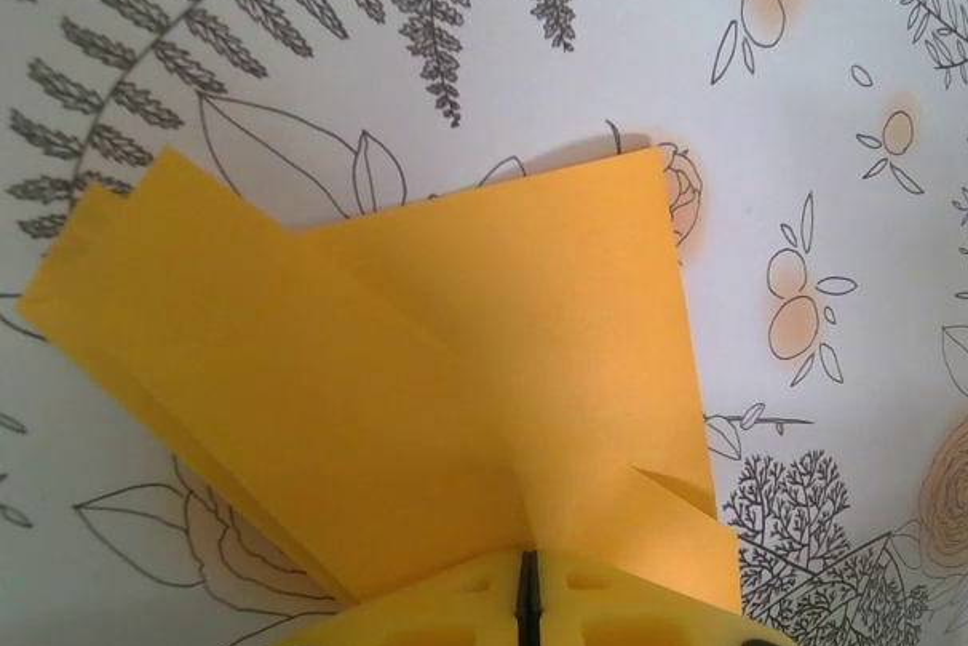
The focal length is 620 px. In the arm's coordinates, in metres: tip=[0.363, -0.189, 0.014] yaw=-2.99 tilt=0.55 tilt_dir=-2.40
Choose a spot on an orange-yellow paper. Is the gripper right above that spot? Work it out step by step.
Orange-yellow paper: pixel (427, 386)
Going straight down, the gripper lands at: (525, 573)
Offset right in the picture ≈ -0.016 m
Offset up in the picture ≈ 0.031 m
Picture right, in the arm's axes = (cos(yaw), sin(yaw)) = (cos(-2.99), sin(-2.99)) = (-0.989, -0.151)
Picture up, in the arm's axes = (-sin(yaw), cos(yaw)) = (0.151, -0.989)
Move = offset right × picture right + offset up × picture up = -0.016 × (-0.989, -0.151) + 0.031 × (0.151, -0.989) = (0.021, -0.028) m
Target = tip + move = (0.363, -0.189) + (0.021, -0.028) = (0.384, -0.217) m
Length of the move = √(0.021² + (-0.028)²) = 0.035 m
Lined up (within 0.02 m)? 0.035 ≥ 0.02, so no
